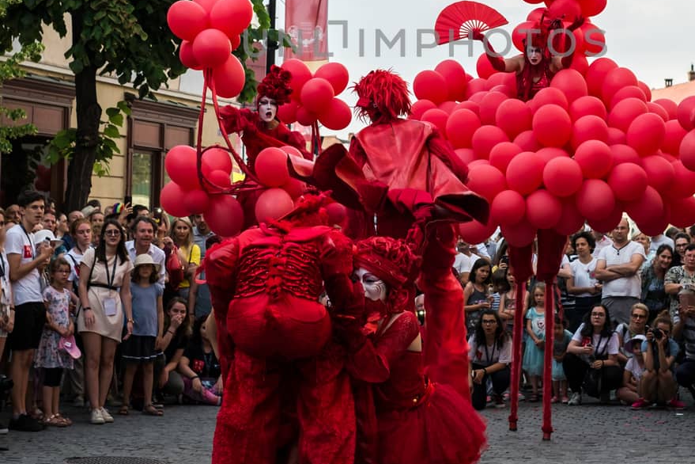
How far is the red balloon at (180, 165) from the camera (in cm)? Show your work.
Edges: (184, 145), (184, 190)
Physical size ≈ 27.5 cm
Apparent size = 190 - 145 = 45 px
Focal length ≈ 1500 px
Depth = focal length * physical size / apparent size = 1500 * 27.5 / 45 = 916.7 cm
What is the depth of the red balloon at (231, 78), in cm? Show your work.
Edges: (232, 53), (232, 98)
Physical size ≈ 26.6 cm
Apparent size = 98 - 53 = 45 px
Depth = focal length * physical size / apparent size = 1500 * 26.6 / 45 = 886.7 cm
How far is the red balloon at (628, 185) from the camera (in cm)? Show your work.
Edges: (628, 162), (628, 203)
Physical size ≈ 30.0 cm
Apparent size = 203 - 162 = 41 px
Depth = focal length * physical size / apparent size = 1500 * 30.0 / 41 = 1097.6 cm
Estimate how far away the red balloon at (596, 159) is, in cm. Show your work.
Edges: (574, 159), (613, 159)
Physical size ≈ 28.3 cm
Apparent size = 613 - 574 = 39 px
Depth = focal length * physical size / apparent size = 1500 * 28.3 / 39 = 1088.5 cm
